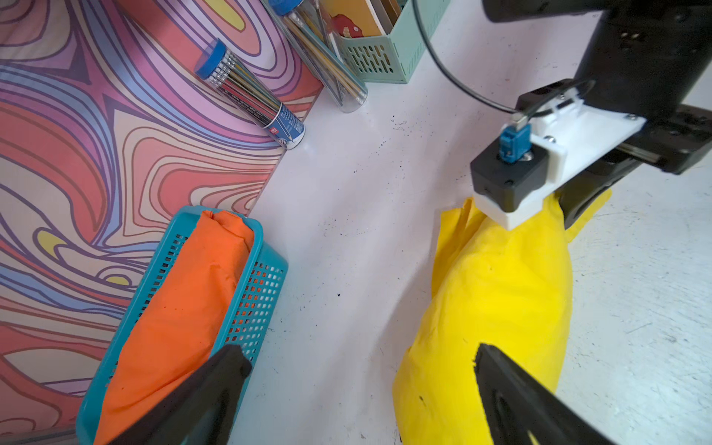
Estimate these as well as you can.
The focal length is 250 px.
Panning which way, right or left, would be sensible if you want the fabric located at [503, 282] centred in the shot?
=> right
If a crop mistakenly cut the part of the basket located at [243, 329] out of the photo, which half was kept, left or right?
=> right
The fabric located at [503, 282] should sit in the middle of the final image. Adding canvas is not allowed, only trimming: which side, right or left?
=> left
